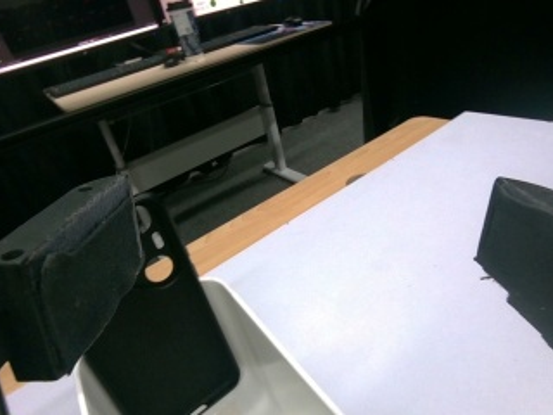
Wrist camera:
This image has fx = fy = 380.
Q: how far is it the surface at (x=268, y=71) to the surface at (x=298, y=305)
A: 2.13 meters
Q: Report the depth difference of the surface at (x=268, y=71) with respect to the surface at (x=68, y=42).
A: 0.92 meters
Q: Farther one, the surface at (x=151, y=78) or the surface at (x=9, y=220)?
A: the surface at (x=9, y=220)
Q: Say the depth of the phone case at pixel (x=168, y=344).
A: 0.24 meters
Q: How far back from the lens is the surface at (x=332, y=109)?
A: 2.67 meters
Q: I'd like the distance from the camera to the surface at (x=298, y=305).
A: 0.35 meters
